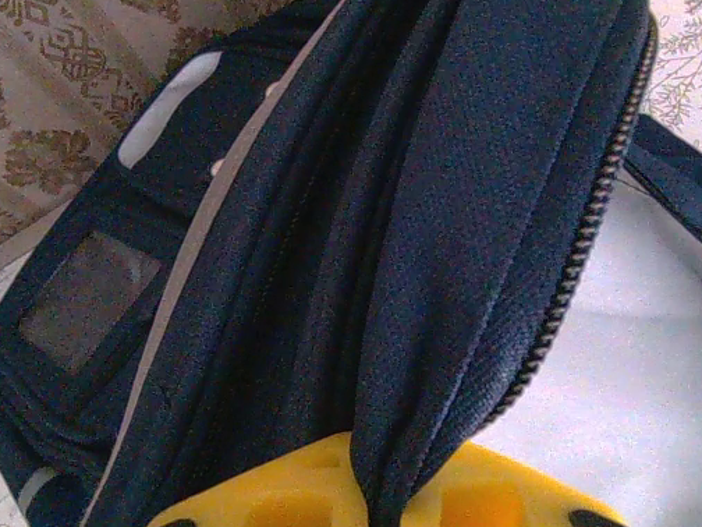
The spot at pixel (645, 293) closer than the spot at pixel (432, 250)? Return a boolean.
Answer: False
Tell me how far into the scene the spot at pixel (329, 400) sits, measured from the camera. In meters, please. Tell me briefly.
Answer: Its depth is about 0.087 meters.
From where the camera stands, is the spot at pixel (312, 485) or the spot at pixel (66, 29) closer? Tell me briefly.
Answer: Looks like the spot at pixel (312, 485).
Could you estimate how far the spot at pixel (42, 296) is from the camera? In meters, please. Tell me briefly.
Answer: 0.318 meters, roughly.
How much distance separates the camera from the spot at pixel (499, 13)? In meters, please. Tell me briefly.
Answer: The camera is 0.068 meters from the spot at pixel (499, 13).
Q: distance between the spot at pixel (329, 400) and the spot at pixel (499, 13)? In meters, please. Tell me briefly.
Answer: roughly 0.062 meters
